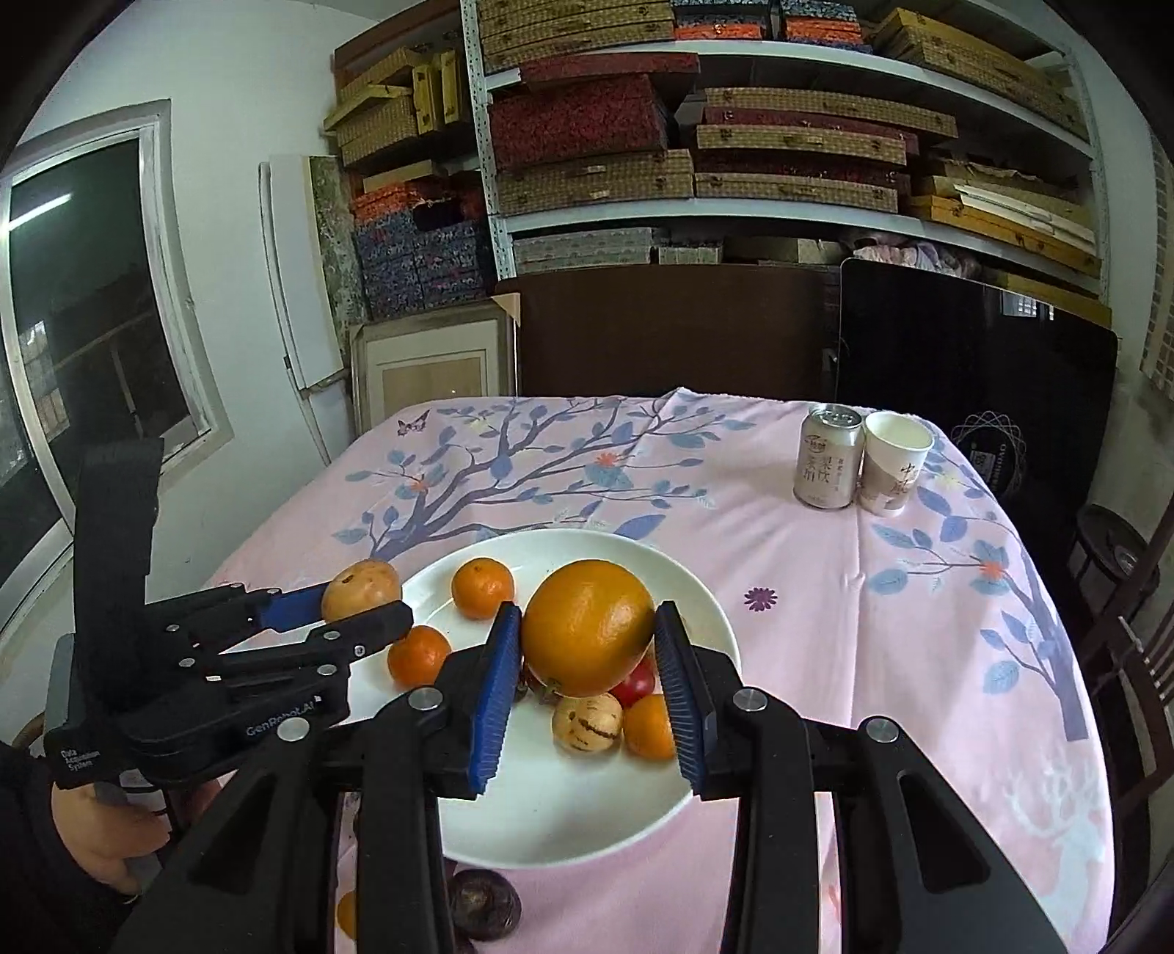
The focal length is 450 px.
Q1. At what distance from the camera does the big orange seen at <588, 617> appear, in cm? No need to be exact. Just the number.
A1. 12

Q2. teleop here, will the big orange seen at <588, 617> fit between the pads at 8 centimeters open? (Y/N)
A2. Y

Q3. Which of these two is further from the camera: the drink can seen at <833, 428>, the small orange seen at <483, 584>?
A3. drink can

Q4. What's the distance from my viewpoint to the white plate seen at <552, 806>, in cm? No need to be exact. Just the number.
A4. 21

